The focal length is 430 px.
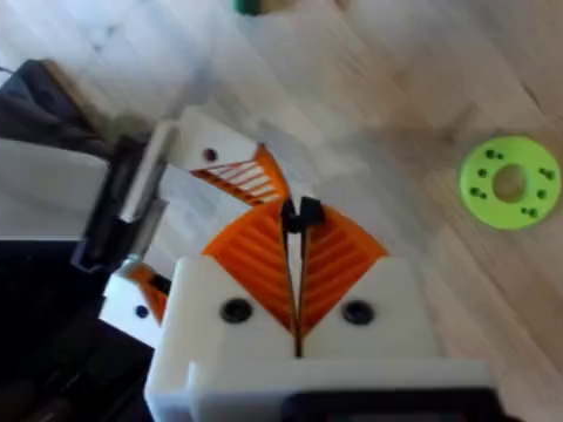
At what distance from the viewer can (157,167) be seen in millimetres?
277

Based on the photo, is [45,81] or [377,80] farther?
[45,81]

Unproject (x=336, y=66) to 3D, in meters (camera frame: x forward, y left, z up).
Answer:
(0.432, -0.055, 0.147)

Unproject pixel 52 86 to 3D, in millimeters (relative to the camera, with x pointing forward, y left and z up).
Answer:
(477, 254, 139)

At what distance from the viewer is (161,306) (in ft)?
1.043

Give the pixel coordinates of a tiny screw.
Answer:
[299, 216]

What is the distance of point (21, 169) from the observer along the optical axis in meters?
0.238

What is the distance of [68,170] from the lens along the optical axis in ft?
0.851

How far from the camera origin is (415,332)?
12.7 centimetres

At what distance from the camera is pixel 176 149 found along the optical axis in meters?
0.279

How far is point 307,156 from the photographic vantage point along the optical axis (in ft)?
1.482

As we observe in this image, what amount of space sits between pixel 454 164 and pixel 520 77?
101 millimetres

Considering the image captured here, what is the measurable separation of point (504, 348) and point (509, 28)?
0.323 m

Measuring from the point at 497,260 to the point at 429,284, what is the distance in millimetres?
72

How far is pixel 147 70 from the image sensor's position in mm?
466

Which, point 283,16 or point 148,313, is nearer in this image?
point 148,313

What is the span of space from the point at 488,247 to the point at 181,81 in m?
0.366
